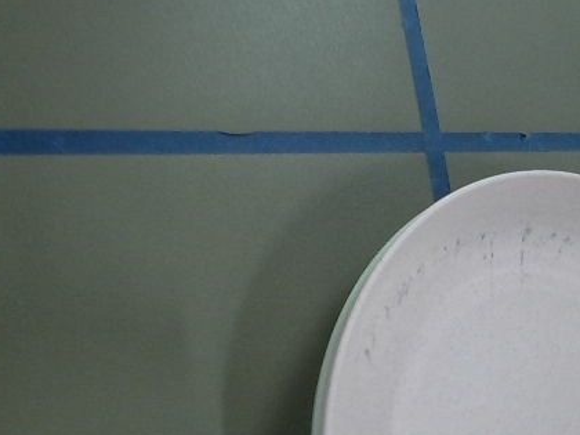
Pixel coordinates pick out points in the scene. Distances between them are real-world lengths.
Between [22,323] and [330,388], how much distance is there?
0.111 meters

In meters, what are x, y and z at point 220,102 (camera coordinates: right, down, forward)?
(-0.030, -0.049, 0.272)

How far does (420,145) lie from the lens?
29.9 cm

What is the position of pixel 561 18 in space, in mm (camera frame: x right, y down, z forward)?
(148, -109, 344)

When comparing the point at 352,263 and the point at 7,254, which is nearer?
the point at 7,254

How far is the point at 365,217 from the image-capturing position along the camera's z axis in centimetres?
28.2

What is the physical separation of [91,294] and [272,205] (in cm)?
8.0

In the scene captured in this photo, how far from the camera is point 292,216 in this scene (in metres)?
0.271

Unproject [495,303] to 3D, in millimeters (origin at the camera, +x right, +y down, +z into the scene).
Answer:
(86, 36, 271)

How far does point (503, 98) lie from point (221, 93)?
14.5 cm

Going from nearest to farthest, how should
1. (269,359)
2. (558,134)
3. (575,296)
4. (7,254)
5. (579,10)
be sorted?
(7,254) < (269,359) < (575,296) < (558,134) < (579,10)

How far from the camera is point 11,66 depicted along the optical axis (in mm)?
248

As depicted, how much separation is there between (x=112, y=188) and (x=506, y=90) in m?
0.200

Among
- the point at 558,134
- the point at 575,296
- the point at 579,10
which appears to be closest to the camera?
the point at 575,296

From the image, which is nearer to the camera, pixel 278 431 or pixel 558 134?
pixel 278 431

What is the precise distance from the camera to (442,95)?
30.8 cm

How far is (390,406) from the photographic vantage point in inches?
9.63

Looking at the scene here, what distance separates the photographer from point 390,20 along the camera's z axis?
309mm

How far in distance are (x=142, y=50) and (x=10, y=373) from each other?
0.442 ft

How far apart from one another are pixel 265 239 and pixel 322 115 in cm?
6.4

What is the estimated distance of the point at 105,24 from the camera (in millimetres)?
263

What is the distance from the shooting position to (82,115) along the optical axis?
0.828 ft

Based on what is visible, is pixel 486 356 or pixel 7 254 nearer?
pixel 7 254
